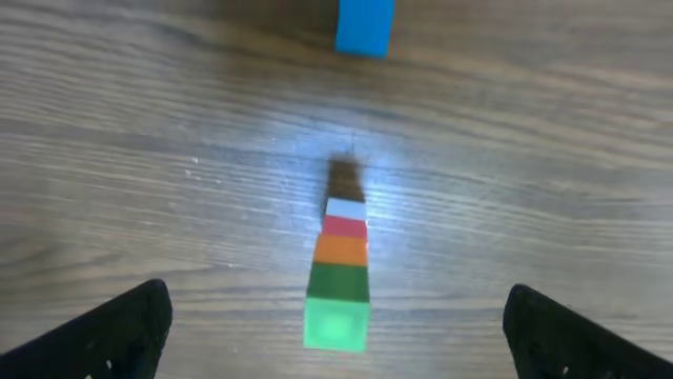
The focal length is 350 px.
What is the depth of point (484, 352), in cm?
27.5
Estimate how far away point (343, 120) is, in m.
0.212
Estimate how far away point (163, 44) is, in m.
0.199
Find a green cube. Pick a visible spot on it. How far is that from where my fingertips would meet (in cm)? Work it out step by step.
Where the fingertips would meet: pixel (336, 299), depth: about 9.9 cm
Green cube: pixel (334, 317), depth: about 13.7 cm
Ahead = object depth - fingertip depth = 13.7 - 9.9 = 3.8 cm
Right of the fingertips: about 0.0 cm
Down from the fingertips: about 1.9 cm
Distance = sqrt(ahead^2 + right^2 + down^2) = sqrt(3.8^2 + 0.0^2 + 1.9^2) = 4.2 cm
